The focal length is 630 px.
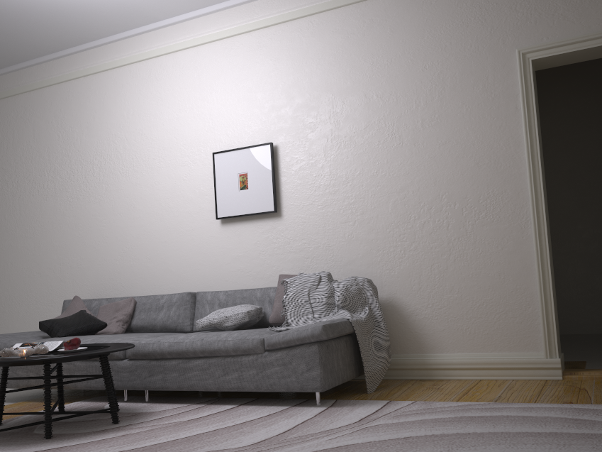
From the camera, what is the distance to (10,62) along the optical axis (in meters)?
6.49

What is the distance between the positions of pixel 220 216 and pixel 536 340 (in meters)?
2.67

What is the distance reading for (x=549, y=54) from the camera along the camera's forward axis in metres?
4.30

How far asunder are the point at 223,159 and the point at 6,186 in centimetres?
272

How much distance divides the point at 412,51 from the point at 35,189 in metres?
3.99

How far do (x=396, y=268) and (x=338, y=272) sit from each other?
46 cm

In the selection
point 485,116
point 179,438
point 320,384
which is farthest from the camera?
point 485,116

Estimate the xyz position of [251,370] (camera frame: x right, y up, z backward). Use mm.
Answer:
(-306, -887, -3850)

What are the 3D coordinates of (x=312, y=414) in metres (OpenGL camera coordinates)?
(0.06, -1.05, -3.49)

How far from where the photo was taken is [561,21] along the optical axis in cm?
428

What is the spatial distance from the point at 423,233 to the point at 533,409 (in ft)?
5.52

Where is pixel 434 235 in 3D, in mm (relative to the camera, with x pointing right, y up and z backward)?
(972, -68, -4569)

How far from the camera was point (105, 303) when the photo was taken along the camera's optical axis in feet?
18.0

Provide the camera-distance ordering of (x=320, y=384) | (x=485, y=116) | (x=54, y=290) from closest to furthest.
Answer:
(x=320, y=384), (x=485, y=116), (x=54, y=290)

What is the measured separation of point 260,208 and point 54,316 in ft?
8.37

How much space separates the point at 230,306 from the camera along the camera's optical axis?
4878 mm

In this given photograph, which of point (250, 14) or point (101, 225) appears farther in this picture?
point (101, 225)

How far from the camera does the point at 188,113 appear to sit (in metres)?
5.61

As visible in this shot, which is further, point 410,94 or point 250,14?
point 250,14

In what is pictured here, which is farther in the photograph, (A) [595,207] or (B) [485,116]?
(A) [595,207]

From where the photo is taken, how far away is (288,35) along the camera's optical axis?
5.21 m

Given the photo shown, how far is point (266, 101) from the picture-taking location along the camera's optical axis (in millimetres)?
5258

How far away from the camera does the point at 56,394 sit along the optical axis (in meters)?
5.03
